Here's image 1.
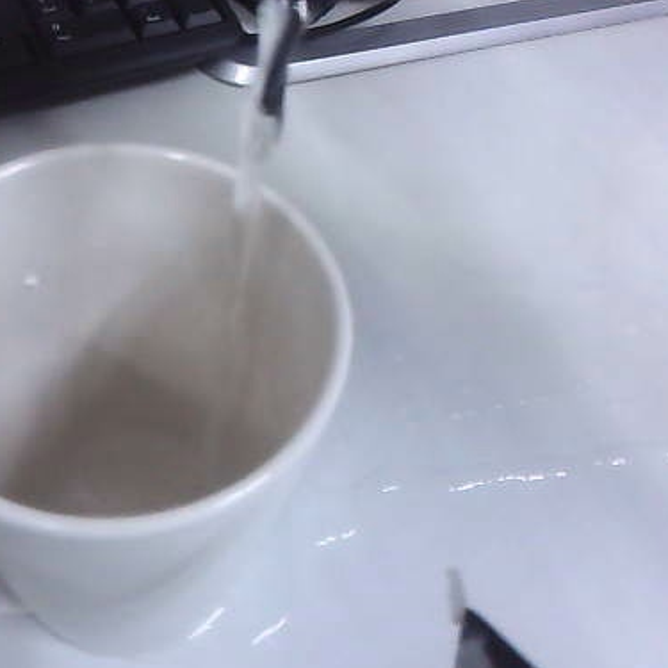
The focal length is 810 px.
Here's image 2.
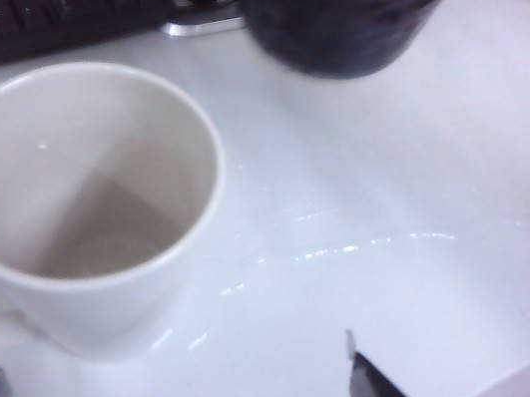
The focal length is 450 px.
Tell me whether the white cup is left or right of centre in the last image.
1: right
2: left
2: left
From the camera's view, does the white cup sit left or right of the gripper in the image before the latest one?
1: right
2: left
2: left
